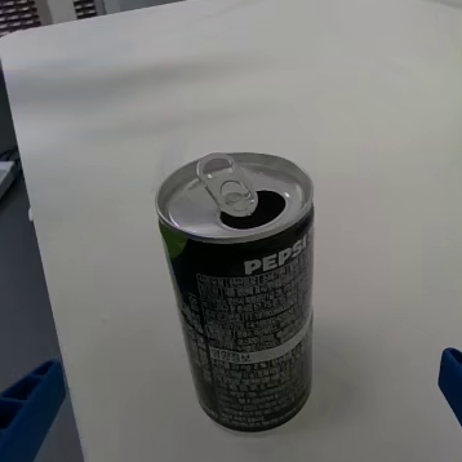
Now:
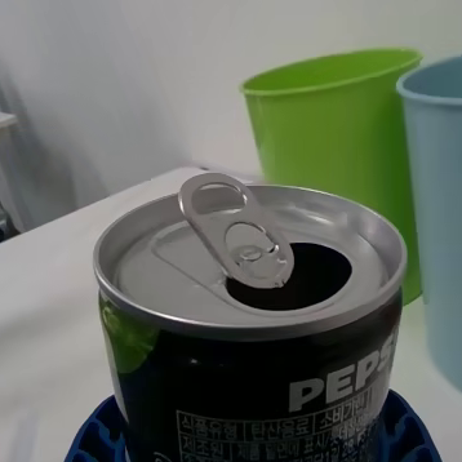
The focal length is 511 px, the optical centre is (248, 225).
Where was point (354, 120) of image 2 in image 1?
out of view
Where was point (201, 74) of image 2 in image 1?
out of view
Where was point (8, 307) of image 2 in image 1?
[146, 57]
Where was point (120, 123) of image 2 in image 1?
out of view
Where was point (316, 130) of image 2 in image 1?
out of view
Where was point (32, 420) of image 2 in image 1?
[180, 143]
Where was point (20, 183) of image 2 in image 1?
out of view
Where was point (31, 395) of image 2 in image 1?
[177, 125]
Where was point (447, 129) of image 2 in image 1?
out of view
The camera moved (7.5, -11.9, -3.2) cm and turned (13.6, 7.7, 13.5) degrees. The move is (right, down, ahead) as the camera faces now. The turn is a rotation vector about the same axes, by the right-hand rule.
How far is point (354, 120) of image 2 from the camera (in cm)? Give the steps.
Same point in image 1: out of view, so can't triangulate
Depth by eye ≈ 40.3 cm
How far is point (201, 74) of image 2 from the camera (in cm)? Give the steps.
Same point in image 1: out of view, so can't triangulate
Depth by eye ≈ 88.7 cm
